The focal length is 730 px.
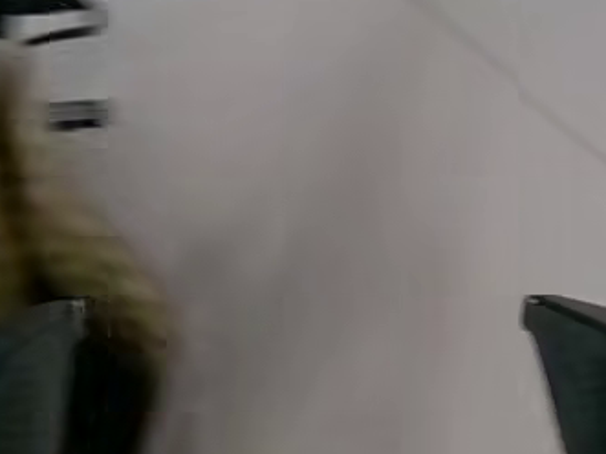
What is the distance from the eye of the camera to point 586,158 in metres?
0.419

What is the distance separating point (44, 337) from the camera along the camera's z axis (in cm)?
8.7

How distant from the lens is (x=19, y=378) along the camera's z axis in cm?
7.6

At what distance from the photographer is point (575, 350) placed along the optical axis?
0.089 meters

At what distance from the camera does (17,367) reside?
0.076 m

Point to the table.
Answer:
(429, 138)

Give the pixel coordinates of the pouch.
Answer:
(37, 284)

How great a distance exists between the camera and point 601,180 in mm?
409

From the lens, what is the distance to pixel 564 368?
0.301 feet

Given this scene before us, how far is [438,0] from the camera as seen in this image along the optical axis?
0.519 metres
